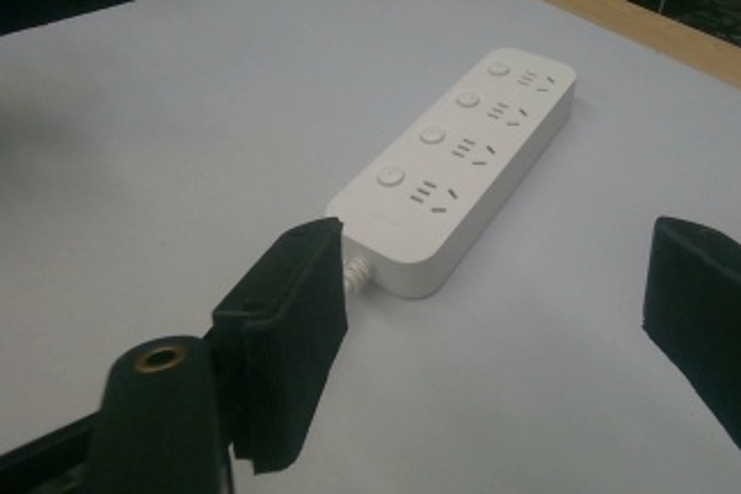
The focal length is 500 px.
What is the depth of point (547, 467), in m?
0.207
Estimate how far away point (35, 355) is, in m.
0.240
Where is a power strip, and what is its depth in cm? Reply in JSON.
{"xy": [415, 209], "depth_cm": 26.1}
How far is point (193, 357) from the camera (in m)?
0.063
